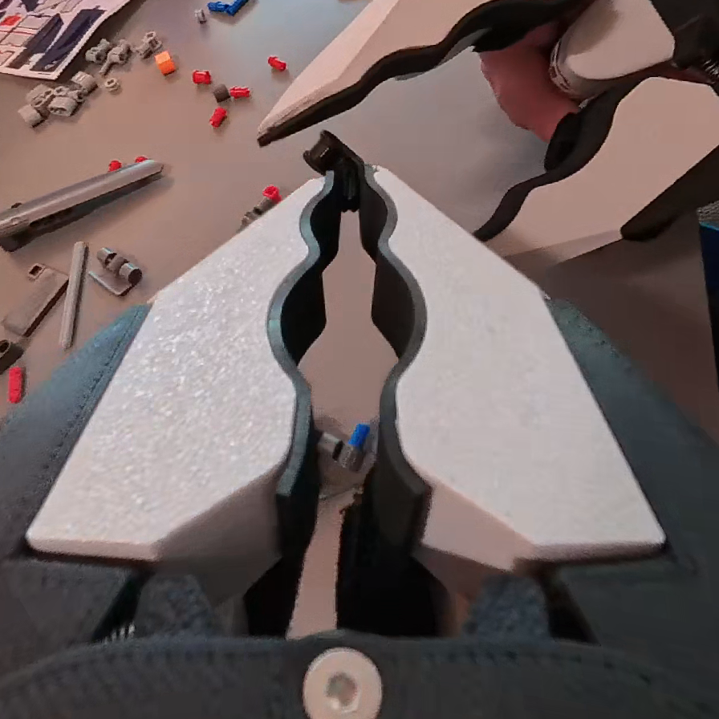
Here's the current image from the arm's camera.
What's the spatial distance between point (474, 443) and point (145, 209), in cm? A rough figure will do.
About 27 cm
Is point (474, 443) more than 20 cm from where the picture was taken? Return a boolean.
False
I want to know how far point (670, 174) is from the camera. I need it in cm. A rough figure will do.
About 16 cm
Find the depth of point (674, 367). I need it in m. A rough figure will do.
About 0.23 m
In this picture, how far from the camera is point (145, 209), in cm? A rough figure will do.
About 31 cm
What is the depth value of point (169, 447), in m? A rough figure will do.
About 0.08 m
